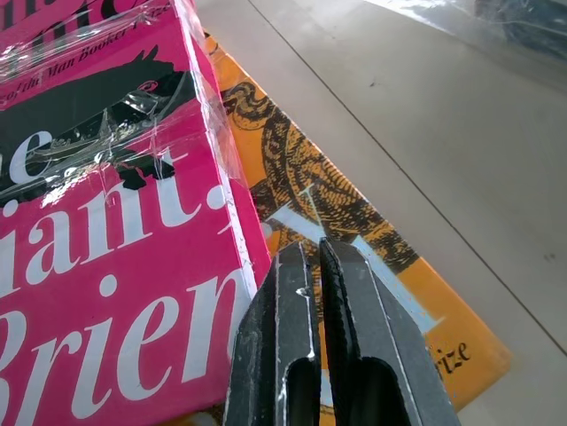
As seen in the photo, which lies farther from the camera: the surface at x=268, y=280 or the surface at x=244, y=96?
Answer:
surface at x=244, y=96
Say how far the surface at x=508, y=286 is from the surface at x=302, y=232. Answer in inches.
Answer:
2.9
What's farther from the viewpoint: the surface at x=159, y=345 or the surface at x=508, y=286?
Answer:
surface at x=508, y=286
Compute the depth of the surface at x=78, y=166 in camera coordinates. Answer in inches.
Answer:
4.8
